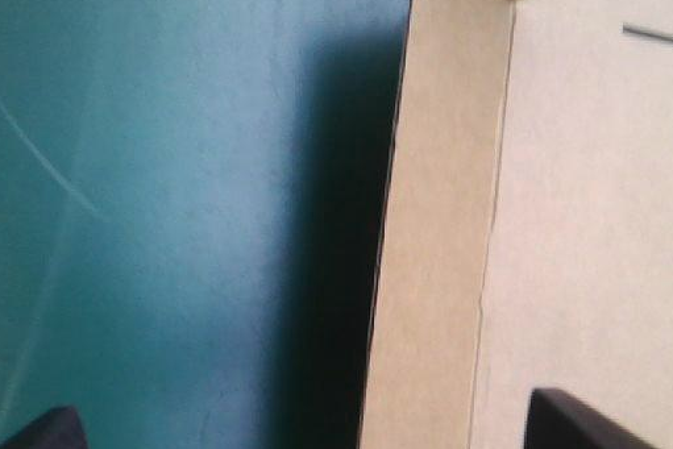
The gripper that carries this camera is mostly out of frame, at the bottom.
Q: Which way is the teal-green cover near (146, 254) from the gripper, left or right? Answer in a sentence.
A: For alignment with the teal-green cover near (146, 254), the direction of travel is left.
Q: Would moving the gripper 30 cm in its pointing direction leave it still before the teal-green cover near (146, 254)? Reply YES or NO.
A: NO
